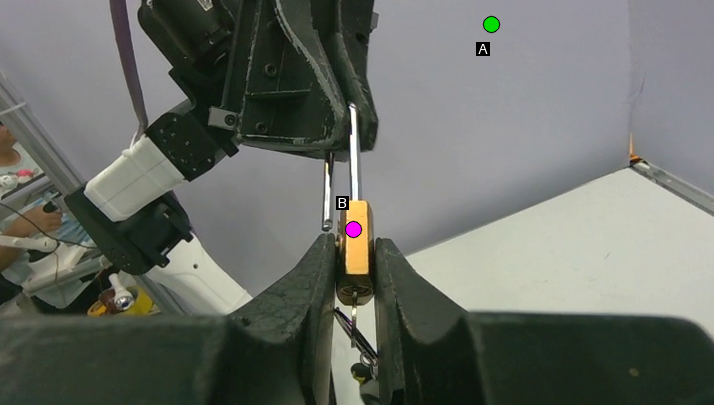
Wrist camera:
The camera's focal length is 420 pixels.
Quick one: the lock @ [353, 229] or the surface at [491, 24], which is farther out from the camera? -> the surface at [491, 24]
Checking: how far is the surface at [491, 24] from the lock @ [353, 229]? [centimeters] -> 70.5 cm
